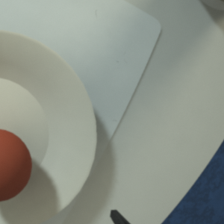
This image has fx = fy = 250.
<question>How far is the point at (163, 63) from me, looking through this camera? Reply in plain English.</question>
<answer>Maybe 26 cm.</answer>
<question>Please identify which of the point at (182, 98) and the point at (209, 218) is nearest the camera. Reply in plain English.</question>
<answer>The point at (182, 98) is closest.</answer>
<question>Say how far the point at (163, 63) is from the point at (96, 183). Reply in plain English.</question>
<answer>The distance is about 15 cm.</answer>
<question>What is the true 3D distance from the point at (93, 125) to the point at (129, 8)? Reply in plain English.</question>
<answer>Close to 13 cm.</answer>
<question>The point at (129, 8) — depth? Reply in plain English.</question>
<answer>Approximately 24 cm.</answer>
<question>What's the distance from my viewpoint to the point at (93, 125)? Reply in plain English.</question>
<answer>Approximately 22 cm.</answer>
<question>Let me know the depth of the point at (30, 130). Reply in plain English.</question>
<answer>23 cm from the camera.</answer>
